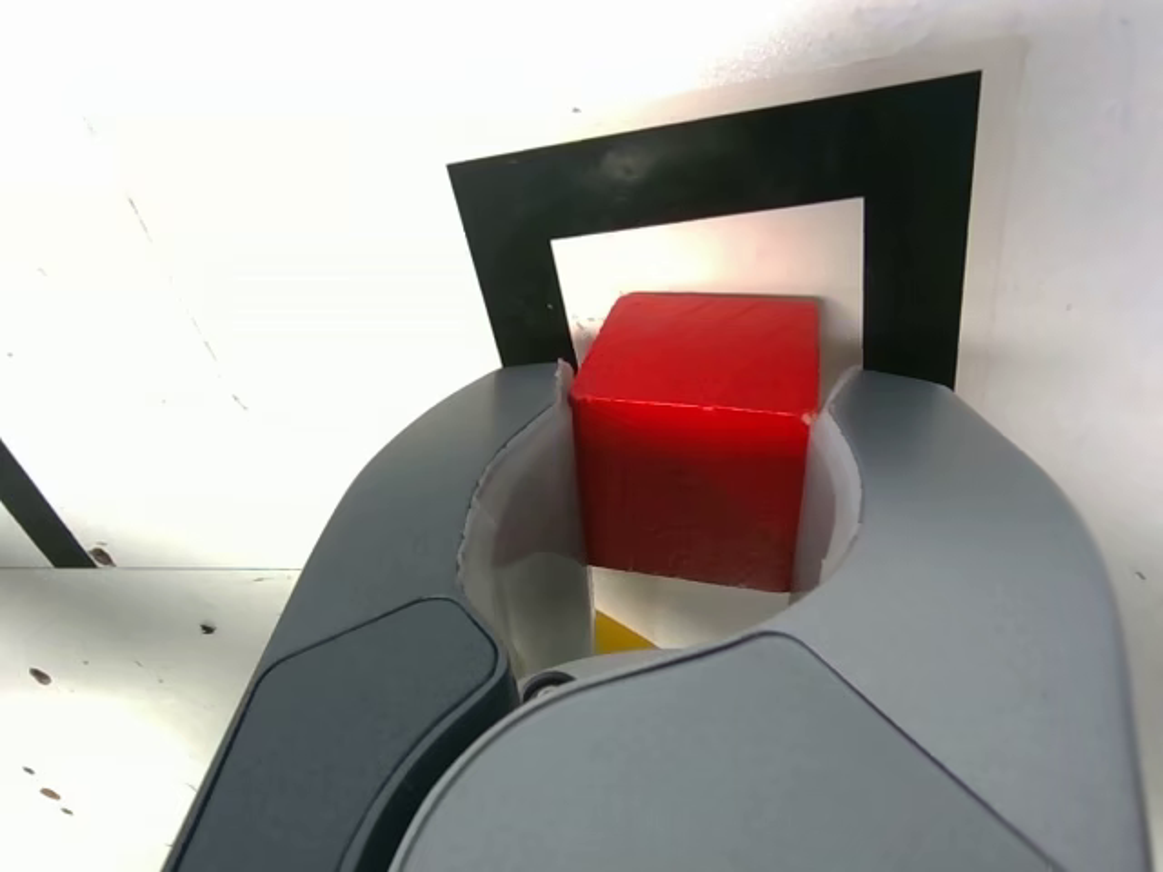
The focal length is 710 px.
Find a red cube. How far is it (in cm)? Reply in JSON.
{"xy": [700, 427], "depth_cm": 11.6}
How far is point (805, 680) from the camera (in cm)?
6.1
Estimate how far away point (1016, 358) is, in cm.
14.1
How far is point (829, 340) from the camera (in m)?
0.147
